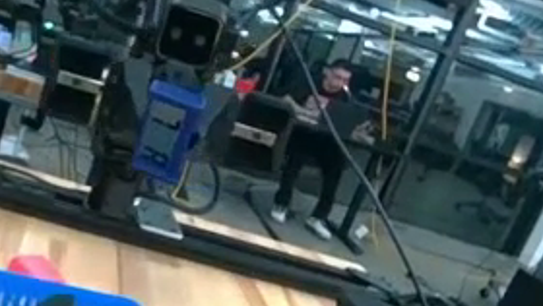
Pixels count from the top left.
At what distance from the camera does the surface at (x=443, y=221) appear in meters? Tell me briefly.
Answer: Approximately 5.16 m.
At what distance from the camera does the surface at (x=474, y=248) appear in meters? Tell me briefly.
Answer: Approximately 5.22 m.
At what distance from the camera does the surface at (x=431, y=130) appear in meters? Tell me briefly.
Answer: Approximately 5.15 m.
